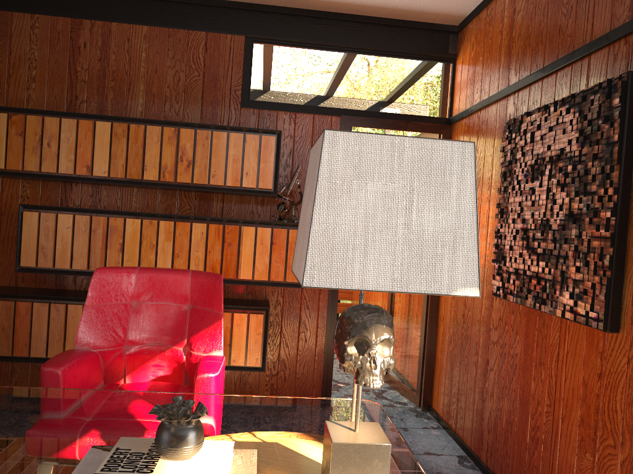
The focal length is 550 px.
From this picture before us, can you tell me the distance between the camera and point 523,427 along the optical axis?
8.00 ft

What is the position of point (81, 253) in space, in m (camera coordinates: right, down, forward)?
(-1.34, 0.10, 3.13)

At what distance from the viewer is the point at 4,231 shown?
3.38m

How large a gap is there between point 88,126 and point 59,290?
1.03 metres

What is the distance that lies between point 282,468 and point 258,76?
110 inches

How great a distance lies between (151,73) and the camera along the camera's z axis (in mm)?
3446

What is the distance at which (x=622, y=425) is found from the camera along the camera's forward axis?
1.80 metres

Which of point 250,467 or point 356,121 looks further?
point 356,121

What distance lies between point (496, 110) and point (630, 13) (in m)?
1.07

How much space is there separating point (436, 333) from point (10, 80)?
3.14 meters

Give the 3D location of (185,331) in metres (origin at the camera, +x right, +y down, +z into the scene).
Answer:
(-0.58, 0.41, 2.41)

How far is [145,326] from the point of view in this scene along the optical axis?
2.42 meters

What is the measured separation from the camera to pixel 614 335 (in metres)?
1.87

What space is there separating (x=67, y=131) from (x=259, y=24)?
53.3 inches

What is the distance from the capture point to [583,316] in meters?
1.93

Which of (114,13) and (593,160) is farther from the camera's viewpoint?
(114,13)

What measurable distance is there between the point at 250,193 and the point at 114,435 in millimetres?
2006

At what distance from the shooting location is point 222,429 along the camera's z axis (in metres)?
1.47

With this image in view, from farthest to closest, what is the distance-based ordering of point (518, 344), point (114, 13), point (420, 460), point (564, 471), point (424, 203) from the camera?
point (114, 13), point (420, 460), point (518, 344), point (564, 471), point (424, 203)

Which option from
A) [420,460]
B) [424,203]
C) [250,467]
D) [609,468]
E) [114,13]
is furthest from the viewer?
[114,13]

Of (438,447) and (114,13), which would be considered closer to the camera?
(438,447)

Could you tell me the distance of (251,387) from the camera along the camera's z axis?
3.57 meters

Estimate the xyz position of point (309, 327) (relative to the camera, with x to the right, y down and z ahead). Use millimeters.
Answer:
(-47, 594, 3596)
